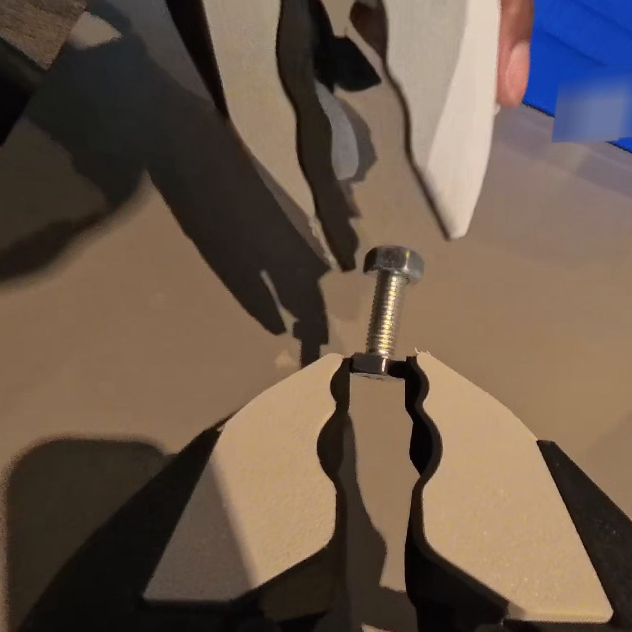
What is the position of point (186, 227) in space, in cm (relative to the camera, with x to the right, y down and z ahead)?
(-5.8, -3.8, 23.1)

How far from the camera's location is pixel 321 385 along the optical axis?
11.0cm

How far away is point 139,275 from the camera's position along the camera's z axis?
20.9 cm

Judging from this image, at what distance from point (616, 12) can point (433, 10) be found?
0.327 meters

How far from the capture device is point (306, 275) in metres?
0.235

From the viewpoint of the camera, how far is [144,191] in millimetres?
235

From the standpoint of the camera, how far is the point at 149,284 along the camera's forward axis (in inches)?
8.19

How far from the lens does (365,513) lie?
0.569 ft

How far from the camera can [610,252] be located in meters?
0.331

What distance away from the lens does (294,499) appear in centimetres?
7.6

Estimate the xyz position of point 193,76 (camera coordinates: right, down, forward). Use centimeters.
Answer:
(-6.5, -13.0, 29.3)

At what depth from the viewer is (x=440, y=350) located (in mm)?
232

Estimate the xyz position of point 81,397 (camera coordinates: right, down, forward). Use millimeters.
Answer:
(-83, 32, 174)
